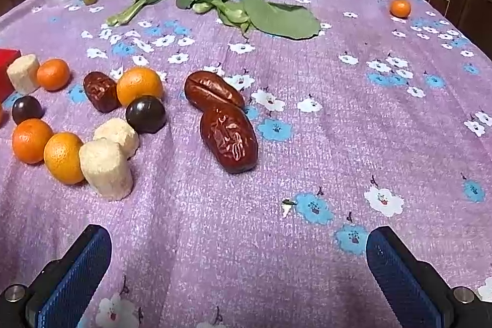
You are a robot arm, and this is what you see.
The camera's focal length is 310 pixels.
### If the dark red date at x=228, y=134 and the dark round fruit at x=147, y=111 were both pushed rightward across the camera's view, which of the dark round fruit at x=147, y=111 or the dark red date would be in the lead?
The dark red date.

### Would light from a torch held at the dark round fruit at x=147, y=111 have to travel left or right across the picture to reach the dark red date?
Right.

